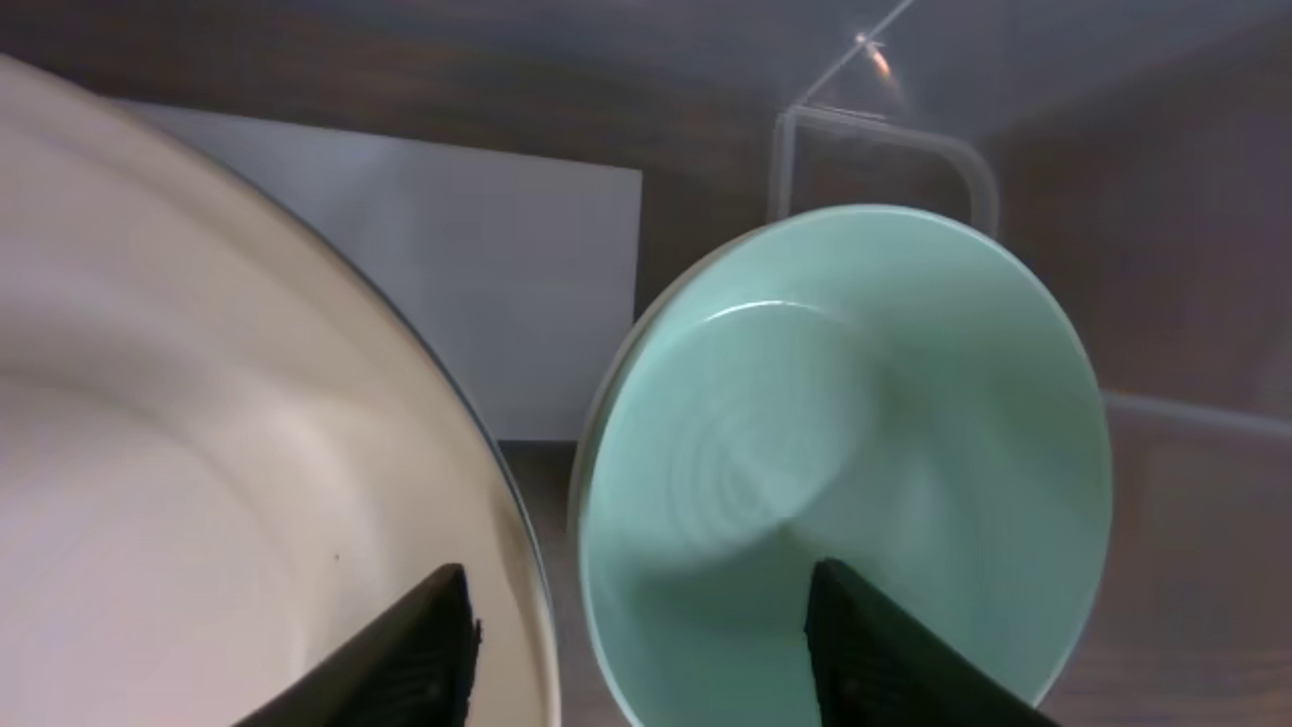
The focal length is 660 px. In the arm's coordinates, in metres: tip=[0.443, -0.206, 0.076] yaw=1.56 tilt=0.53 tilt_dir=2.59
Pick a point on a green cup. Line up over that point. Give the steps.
Green cup: pixel (850, 412)
Spot straight below the gripper: (554, 490)
Offset right in the picture ≈ 0.081 m
Offset up in the picture ≈ 0.021 m
Picture right, in the arm's axes = (cos(yaw), sin(yaw)) = (cos(1.56), sin(1.56)) = (0.011, 1.000)
Picture up, in the arm's axes = (-sin(yaw), cos(yaw)) = (-1.000, 0.011)
Move = offset right * picture right + offset up * picture up = 0.081 * (0.011, 1.000) + 0.021 * (-1.000, 0.011) = (-0.020, 0.081) m
Goal = tip + move = (0.443, -0.206) + (-0.020, 0.081) = (0.423, -0.125) m
Length of the move = sqrt((-0.020)^2 + 0.081^2) = 0.083 m
Lined up already (within 0.02 m)? 0.083 >= 0.02, so no
